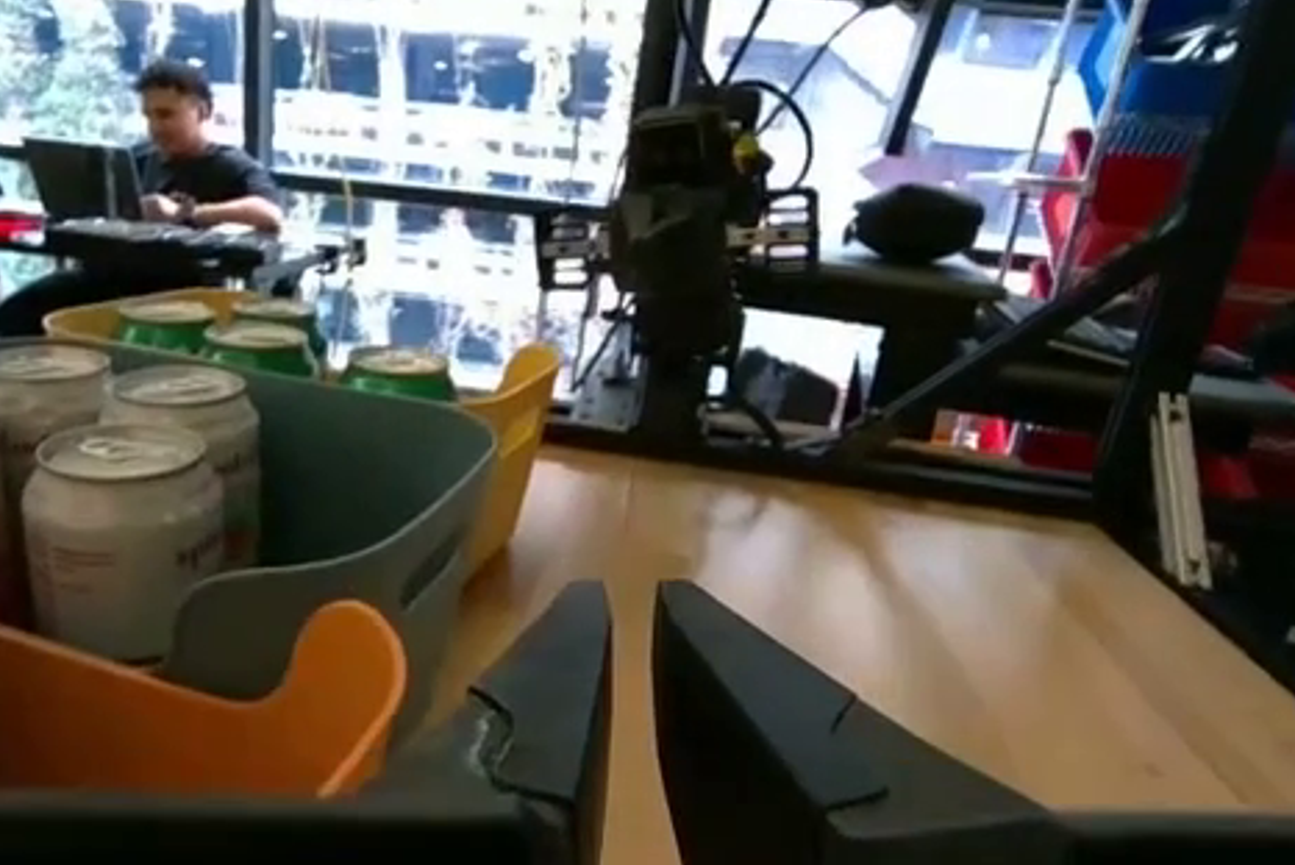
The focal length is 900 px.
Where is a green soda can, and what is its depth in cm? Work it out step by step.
Position in the image: (159, 324)
Edges: (120, 328), (209, 328)
Size in pixels = 209 − 120 = 89 px
Physical size ≈ 4.7 cm
Distance = focal length × physical size ÷ size in pixels = 900 × 4.7 ÷ 89 = 47.5 cm
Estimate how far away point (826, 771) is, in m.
0.061
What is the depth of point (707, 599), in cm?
10.0
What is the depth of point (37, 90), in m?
3.267
